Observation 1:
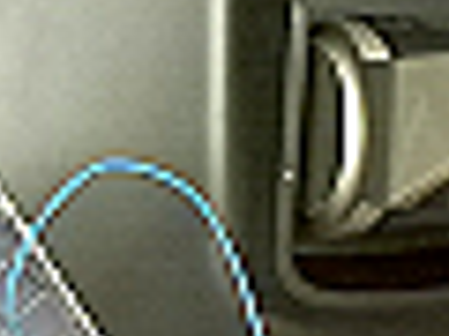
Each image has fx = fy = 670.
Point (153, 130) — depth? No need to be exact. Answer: Approximately 40 cm
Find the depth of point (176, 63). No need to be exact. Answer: Approximately 40 cm
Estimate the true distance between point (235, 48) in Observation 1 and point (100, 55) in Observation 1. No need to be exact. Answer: Approximately 8 cm
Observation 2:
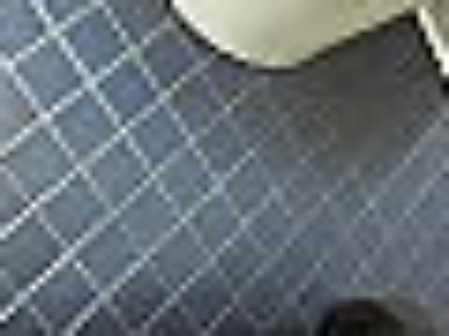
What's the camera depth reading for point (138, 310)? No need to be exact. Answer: Approximately 61 cm
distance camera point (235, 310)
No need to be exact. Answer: Approximately 67 cm
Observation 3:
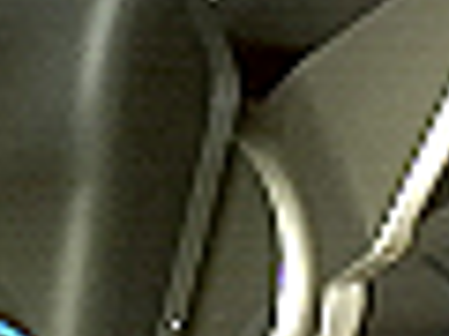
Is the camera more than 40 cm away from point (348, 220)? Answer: No
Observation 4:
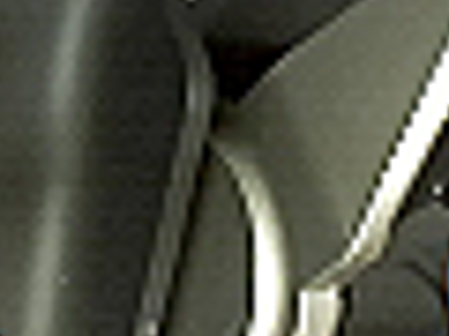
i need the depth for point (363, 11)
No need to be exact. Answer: Approximately 21 cm
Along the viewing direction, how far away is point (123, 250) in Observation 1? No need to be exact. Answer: Approximately 39 cm
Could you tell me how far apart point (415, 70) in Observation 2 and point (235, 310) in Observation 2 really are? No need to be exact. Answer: Approximately 38 cm
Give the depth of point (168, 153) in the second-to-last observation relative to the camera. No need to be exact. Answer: Approximately 25 cm
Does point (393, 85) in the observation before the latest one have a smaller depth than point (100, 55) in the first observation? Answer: Yes
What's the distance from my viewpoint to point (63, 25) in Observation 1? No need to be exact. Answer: Approximately 38 cm
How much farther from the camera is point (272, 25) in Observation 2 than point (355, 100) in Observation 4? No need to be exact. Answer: 39 cm
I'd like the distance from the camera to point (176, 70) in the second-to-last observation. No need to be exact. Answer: Approximately 25 cm
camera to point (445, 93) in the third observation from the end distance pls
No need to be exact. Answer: Approximately 87 cm
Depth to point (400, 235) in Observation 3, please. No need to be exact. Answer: Approximately 21 cm
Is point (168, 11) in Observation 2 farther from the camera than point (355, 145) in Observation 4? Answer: Yes
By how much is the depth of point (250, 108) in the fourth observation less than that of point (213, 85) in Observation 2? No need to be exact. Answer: 42 cm
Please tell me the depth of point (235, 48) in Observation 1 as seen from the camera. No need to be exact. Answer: Approximately 40 cm
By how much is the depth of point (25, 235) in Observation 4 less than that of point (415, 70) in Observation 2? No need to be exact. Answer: 57 cm
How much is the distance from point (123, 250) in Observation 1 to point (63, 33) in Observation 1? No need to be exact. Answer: Approximately 13 cm
